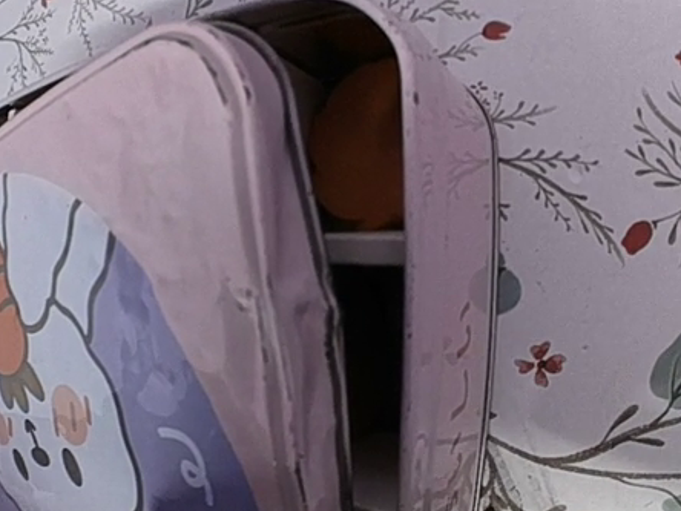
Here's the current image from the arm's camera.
Input: i need the depth for the spot at 595,114
Tell me briefly.
Output: I'd estimate 0.111 m.
Input: Hey, which is nearer the camera, the spot at 568,313 or the spot at 125,287? Tell me briefly.
Output: The closer one is the spot at 125,287.
Input: Estimate depth: the spot at 511,326. Tell me briefly.
Output: It's roughly 0.121 m from the lens.
Input: How far off is the spot at 526,17 from whoever took this picture? Tell me briefly.
Output: 0.117 m.
Input: Report the depth value at the spot at 516,59. Tell me briefly.
Output: Estimated at 0.119 m.
Input: Find the depth of the spot at 579,171. Tell me briefly.
Output: It's about 0.113 m away.
